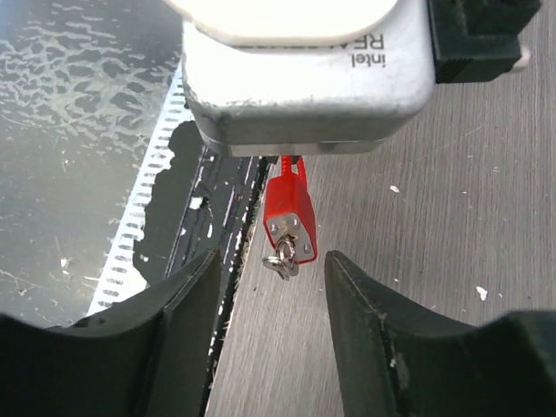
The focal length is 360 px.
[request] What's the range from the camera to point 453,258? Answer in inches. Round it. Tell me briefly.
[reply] Around 11in.
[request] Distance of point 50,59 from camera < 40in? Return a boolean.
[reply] true
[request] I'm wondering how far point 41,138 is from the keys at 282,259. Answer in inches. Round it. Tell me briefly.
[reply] ~15in
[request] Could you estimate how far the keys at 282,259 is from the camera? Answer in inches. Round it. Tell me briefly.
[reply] Maybe 6in.
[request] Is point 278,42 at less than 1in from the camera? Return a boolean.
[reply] false
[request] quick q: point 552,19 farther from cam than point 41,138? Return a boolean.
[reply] false
